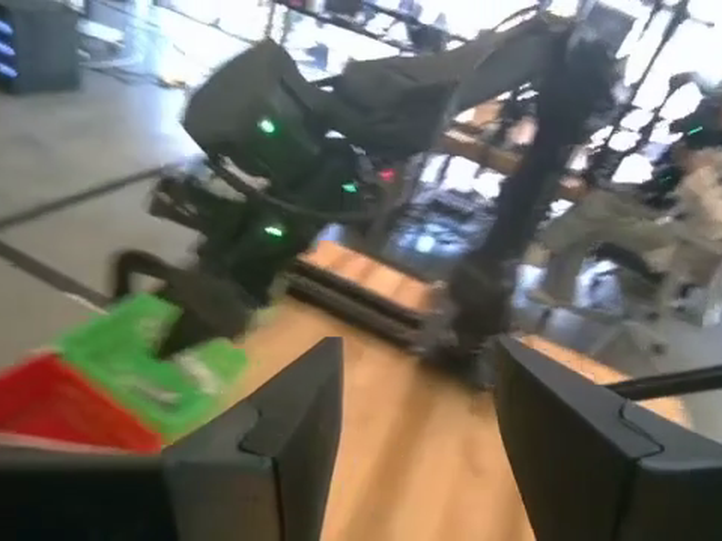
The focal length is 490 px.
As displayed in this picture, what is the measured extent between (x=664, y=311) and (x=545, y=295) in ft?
1.65

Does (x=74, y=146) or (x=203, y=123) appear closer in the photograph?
(x=203, y=123)

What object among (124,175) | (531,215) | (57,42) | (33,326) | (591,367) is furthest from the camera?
(57,42)

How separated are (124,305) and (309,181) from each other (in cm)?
31.5

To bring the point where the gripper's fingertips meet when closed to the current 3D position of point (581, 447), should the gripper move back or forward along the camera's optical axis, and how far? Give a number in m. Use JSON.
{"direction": "back", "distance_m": 0.042}

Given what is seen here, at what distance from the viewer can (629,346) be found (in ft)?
7.76

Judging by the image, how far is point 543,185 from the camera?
52.8cm

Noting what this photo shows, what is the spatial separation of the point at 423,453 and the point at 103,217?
2.19m

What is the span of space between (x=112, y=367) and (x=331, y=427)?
20.03 inches

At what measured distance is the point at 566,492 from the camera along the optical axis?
0.07 meters

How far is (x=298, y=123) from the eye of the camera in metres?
0.30

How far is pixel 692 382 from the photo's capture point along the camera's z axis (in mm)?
539

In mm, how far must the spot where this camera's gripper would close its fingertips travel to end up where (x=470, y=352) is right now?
564

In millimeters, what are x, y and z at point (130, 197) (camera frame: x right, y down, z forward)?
(-1152, -364, 2480)

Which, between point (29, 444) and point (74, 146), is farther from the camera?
point (74, 146)

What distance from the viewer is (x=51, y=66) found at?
3.20 m

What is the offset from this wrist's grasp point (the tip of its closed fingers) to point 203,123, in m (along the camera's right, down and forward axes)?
(-0.107, -0.107, 0.183)

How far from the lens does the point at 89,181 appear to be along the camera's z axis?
250.6cm

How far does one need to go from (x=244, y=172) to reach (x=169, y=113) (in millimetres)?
3650

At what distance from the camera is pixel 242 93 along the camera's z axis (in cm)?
28.5

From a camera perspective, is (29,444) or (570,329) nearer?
(29,444)

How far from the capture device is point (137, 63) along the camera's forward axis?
411.2 centimetres

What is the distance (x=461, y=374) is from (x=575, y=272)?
5.680 ft

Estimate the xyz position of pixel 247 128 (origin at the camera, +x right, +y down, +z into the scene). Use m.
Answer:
(-0.065, -0.081, 0.282)

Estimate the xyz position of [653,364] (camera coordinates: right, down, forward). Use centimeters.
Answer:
(143.0, 45.9, 230.2)

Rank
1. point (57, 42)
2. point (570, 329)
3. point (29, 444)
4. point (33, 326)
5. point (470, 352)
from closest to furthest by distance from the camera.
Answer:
point (29, 444)
point (470, 352)
point (33, 326)
point (570, 329)
point (57, 42)

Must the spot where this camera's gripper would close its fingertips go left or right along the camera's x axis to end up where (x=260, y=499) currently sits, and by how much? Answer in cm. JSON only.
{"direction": "left", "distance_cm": 2.5}
